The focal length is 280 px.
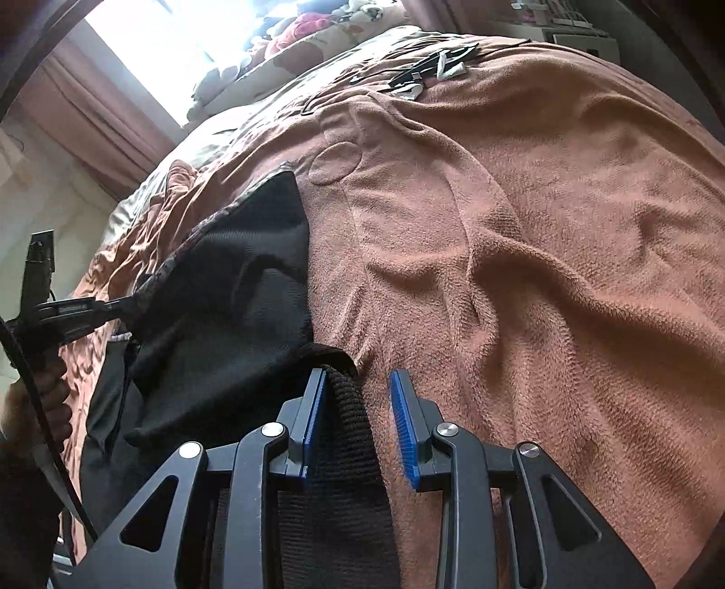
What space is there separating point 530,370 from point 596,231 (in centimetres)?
10.5

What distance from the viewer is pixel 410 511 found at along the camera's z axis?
107mm

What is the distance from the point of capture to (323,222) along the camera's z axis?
0.806 ft

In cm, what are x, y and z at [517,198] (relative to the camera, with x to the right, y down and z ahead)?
(11.3, -7.8, 16.8)

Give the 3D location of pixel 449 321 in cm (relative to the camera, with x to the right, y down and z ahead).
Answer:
(5.1, 0.7, 15.3)

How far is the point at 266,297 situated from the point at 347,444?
0.114 m

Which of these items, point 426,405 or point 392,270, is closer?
point 426,405

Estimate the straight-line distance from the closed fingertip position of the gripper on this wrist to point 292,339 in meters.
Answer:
0.058

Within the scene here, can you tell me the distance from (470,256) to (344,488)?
5.22 inches

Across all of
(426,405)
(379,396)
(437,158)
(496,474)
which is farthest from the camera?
(437,158)

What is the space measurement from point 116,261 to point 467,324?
90.7 centimetres

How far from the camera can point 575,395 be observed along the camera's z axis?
0.096m

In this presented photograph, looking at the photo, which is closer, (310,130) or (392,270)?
(392,270)

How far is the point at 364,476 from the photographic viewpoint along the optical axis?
11.1 centimetres

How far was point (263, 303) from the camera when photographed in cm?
18.6

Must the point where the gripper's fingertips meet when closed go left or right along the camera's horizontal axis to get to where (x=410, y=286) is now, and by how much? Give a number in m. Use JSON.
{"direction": "right", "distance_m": 0.032}

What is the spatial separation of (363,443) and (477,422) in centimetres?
5.3

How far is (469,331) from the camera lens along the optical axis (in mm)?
137

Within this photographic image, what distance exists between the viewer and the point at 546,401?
103 millimetres

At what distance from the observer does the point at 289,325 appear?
0.174 meters

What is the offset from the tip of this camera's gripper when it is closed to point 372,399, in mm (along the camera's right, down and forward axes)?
(7, 13, 20)

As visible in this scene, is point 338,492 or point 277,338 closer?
point 338,492

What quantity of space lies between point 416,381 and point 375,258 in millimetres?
90

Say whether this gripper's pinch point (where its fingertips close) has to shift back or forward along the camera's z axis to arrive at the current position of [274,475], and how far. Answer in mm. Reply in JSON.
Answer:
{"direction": "back", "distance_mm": 65}

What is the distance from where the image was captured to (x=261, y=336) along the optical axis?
0.173m

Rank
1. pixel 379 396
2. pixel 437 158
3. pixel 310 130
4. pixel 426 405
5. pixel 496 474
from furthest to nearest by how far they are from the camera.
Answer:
pixel 310 130 > pixel 437 158 > pixel 379 396 > pixel 426 405 > pixel 496 474

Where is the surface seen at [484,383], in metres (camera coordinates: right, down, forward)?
(0.059, 0.035, 0.120)
